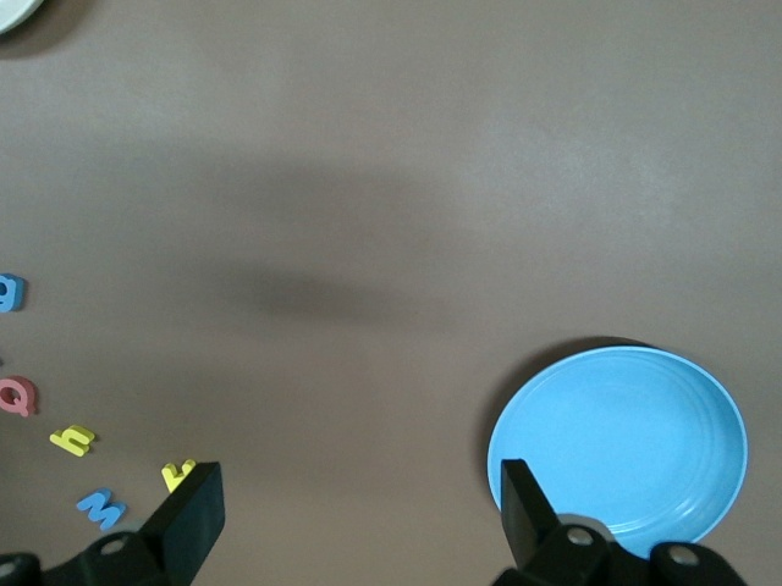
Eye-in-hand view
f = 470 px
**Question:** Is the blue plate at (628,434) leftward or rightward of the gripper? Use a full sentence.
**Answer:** Horizontally, the blue plate is offset from the gripper to the right.

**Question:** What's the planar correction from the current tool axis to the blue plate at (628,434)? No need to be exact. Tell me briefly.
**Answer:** It's 8 inches right and 3 inches down.

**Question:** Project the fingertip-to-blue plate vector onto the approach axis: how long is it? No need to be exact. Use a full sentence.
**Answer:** The blue plate lies ahead of the gripper tips, along the gripper axis, by 8 inches.

